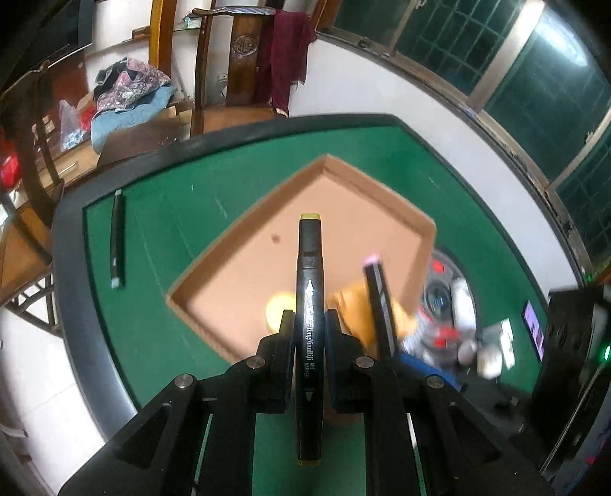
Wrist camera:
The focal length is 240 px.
The shallow cardboard tray at <382, 187> vs the dark pen at <117, 237>: is the first one nearer the camera? Yes or no? Answer: no
At what distance from the camera does the green felt table at <160, 214> appear (centimeters)? A rough figure will do. Answer: approx. 26 centimeters
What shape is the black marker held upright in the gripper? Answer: It is a long, straight, slender cylinder.
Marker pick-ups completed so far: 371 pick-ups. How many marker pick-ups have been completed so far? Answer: So far, 371 pick-ups have been completed.
I'd like the distance from the camera to the spot at <265, 371>. Answer in centimeters. A rough figure will do. Answer: approx. 8 centimeters
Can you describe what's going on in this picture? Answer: A black gripper holds a dark marker above a green-topped table with a shallow cardboard tray on it. Other markers and a cluster of small items are also on the table. Wooden chairs, a pile of cloth and windows surround it.
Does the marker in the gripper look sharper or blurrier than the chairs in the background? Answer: Sharper
